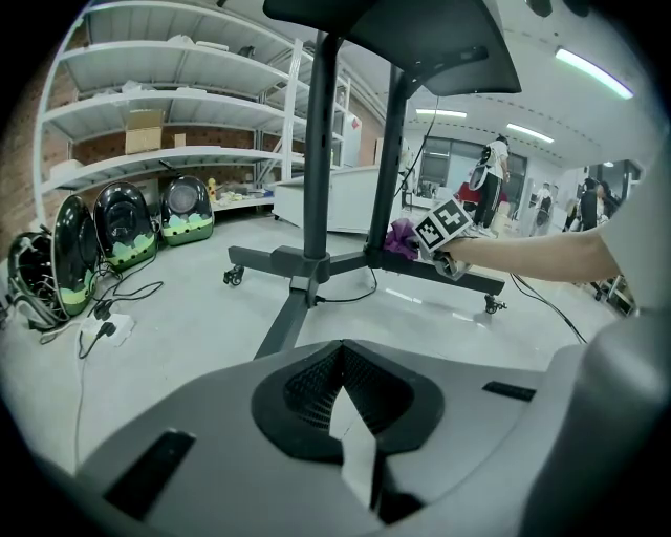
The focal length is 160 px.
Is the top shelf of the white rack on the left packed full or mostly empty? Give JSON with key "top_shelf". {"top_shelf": "mostly empty"}
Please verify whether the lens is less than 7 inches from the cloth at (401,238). no
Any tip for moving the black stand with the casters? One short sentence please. Clear the cables off the floor first, then roll it slowly by its uprights.
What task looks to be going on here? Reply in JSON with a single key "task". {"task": "handling a purple cloth-like item near the base of a wheeled stand"}
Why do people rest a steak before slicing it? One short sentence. Resting lets the juices settle back into the meat so less runs out when you cut it.
